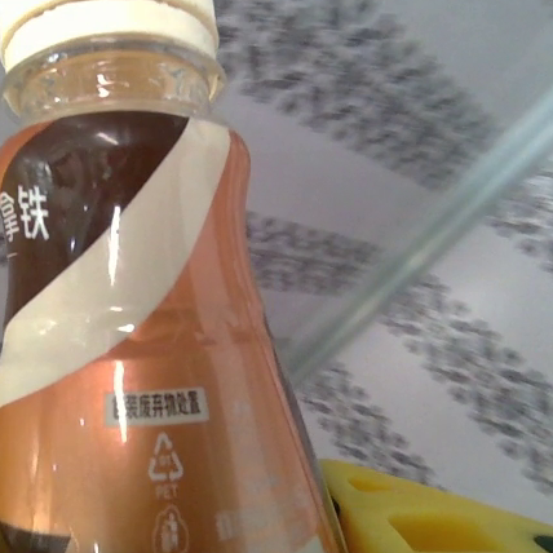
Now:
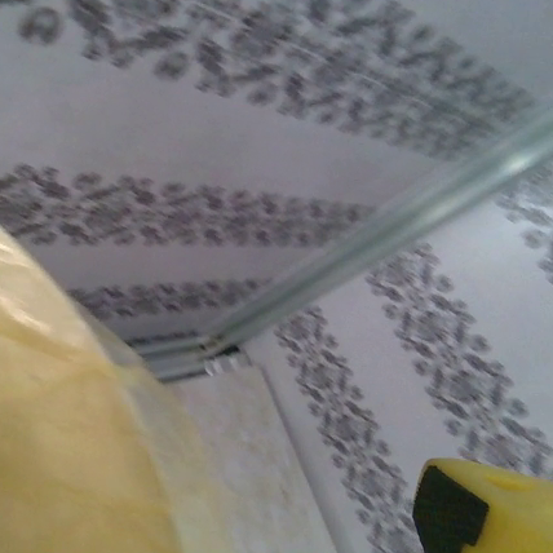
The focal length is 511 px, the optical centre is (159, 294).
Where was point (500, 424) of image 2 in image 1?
hidden
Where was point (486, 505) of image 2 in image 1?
on the gripper
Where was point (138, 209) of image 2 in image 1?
hidden
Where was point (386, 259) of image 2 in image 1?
[312, 378]
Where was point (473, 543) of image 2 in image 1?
on the gripper
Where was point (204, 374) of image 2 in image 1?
hidden
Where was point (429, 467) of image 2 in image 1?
on the gripper
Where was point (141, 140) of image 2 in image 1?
hidden
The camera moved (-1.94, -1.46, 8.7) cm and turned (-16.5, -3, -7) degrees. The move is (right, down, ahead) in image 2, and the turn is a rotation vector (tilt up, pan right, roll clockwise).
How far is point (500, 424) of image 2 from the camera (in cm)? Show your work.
In image 1: hidden, so can't triangulate
Depth ≈ 43.4 cm
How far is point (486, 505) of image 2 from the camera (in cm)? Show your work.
In image 1: it moves with the camera, so can't triangulate
Depth ≈ 7.5 cm
